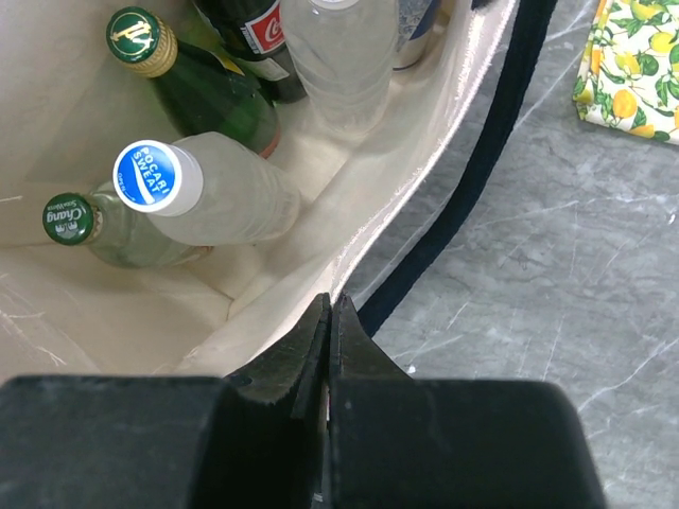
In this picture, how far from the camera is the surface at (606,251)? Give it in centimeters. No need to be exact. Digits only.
36
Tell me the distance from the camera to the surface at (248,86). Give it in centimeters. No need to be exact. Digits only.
27
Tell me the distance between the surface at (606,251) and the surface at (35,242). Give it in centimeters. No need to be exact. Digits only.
42
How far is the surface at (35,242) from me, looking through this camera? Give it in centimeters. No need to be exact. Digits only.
23
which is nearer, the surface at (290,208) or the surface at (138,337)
surface at (138,337)
